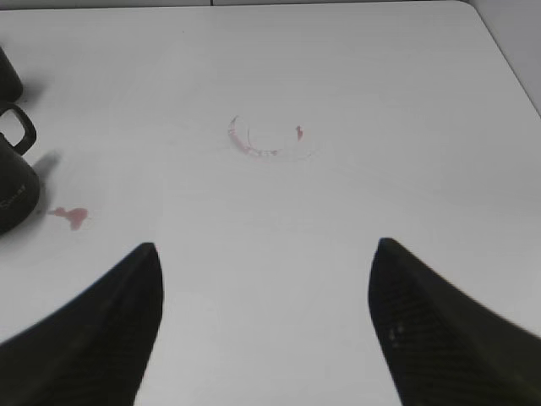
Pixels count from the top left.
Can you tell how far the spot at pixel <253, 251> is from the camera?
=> 0.366 metres
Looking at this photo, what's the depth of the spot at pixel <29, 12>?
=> 0.619 metres
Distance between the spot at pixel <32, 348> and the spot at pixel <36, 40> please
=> 0.621 metres
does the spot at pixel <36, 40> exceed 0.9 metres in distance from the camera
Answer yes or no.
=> No
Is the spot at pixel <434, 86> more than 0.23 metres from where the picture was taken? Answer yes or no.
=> Yes
